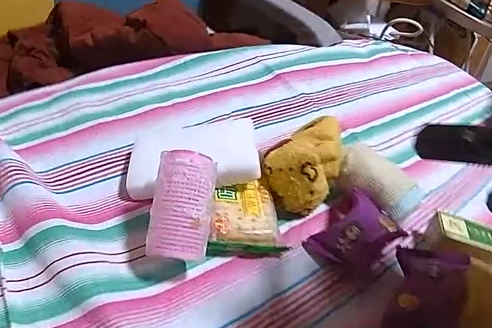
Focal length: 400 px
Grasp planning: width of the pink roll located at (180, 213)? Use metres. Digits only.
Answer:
0.035
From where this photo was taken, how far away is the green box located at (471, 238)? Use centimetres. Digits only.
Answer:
25.5
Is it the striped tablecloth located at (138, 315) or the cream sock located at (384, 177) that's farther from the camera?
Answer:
cream sock
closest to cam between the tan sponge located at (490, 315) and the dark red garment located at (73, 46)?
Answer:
tan sponge
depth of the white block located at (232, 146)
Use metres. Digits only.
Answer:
0.282
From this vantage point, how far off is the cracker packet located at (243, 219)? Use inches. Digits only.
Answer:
10.6
